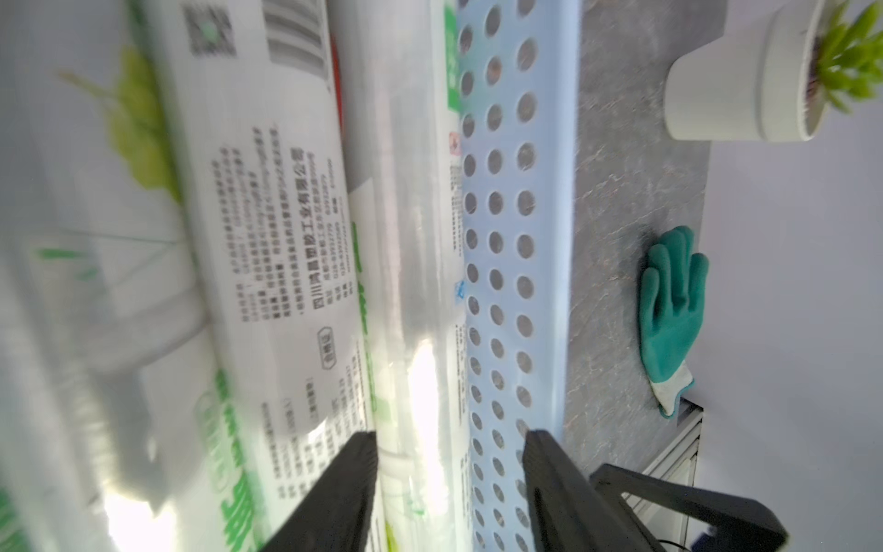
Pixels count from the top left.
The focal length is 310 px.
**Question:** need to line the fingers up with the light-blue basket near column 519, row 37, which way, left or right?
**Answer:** Right.

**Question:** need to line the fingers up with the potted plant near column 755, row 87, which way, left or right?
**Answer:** Right.

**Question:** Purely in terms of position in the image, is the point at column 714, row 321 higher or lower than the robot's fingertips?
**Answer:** Higher.

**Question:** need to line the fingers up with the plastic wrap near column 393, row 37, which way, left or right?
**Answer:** Left.

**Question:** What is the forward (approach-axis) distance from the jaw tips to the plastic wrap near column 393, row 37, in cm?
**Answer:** Approx. 5.2 cm.

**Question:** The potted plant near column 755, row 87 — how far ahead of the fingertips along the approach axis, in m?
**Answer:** Approx. 0.189 m.

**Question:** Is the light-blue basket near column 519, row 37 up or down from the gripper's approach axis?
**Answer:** Up.

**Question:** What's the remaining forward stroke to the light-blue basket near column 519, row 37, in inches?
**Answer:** Approx. 2.4 in.

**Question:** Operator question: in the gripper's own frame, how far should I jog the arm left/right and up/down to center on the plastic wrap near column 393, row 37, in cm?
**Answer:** 1.5 cm left; 10.5 cm up.

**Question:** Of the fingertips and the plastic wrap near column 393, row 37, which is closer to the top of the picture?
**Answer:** The plastic wrap near column 393, row 37.

